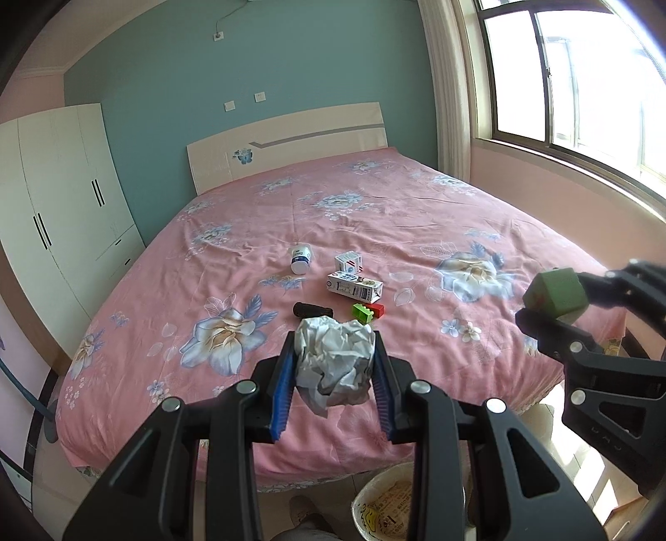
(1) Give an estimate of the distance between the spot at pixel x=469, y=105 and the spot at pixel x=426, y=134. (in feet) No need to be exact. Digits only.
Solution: 2
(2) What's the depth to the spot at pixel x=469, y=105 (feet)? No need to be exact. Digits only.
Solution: 5
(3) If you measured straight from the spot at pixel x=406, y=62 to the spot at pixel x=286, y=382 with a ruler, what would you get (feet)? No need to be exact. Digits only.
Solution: 9
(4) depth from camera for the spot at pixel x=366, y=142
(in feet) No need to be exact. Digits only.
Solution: 7
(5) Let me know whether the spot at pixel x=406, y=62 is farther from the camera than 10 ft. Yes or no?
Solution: no
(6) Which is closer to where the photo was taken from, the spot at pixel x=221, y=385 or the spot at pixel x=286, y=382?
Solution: spot at pixel x=286, y=382
